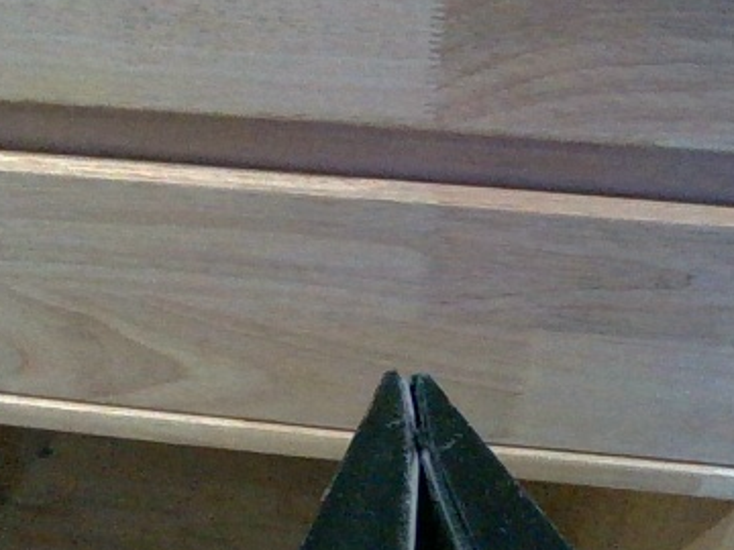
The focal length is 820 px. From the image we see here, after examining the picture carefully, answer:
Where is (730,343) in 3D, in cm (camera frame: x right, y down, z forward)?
(14.5, 2.7, 33.2)

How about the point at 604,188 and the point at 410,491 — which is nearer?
the point at 410,491

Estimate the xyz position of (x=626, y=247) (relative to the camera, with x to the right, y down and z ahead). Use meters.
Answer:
(0.097, -0.011, 0.308)

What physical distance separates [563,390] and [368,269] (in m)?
0.10

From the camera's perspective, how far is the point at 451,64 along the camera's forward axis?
0.27m

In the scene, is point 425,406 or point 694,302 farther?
point 694,302

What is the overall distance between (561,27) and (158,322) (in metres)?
0.20

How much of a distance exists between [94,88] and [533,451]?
24.5 centimetres

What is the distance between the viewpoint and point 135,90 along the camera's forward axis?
0.933 ft

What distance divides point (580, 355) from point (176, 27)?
0.672 feet

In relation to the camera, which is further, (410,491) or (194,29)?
(194,29)

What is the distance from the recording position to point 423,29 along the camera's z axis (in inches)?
10.41

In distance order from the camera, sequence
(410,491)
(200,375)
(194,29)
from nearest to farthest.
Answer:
(410,491), (194,29), (200,375)

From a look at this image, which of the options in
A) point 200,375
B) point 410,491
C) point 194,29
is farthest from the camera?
point 200,375

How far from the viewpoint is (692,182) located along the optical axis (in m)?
0.30

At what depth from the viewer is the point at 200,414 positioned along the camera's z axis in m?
0.38

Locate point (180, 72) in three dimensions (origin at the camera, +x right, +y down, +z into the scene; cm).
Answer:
(-6.5, -7.1, 27.9)

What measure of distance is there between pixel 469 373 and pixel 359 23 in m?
0.16

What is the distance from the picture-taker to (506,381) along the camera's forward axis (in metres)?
0.35

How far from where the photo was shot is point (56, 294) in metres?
0.34

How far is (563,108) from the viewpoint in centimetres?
27.8

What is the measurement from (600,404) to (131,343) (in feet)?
0.67

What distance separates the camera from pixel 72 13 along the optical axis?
26.8 centimetres
